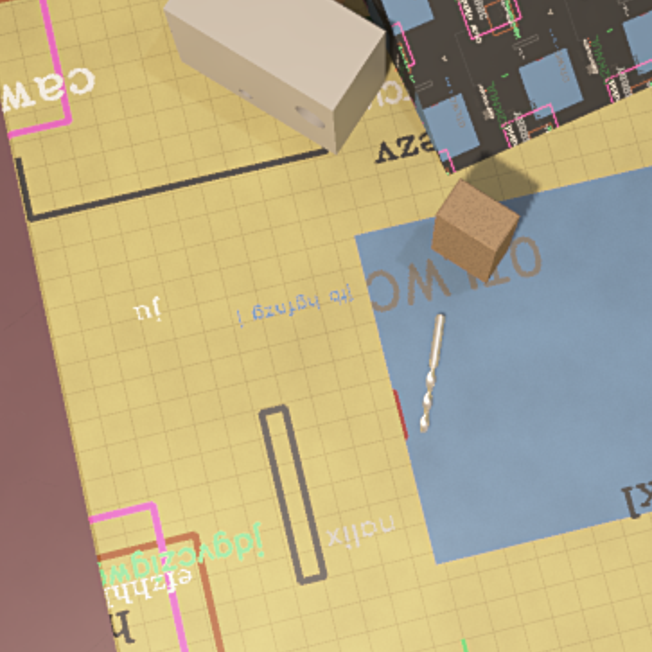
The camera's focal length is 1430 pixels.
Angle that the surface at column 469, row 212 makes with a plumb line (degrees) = 90
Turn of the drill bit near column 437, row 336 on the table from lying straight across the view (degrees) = 81
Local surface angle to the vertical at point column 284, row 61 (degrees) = 90
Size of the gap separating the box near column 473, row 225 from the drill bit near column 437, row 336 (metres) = 0.024
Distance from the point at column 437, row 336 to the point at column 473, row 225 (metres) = 0.068
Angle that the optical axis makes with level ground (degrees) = 78
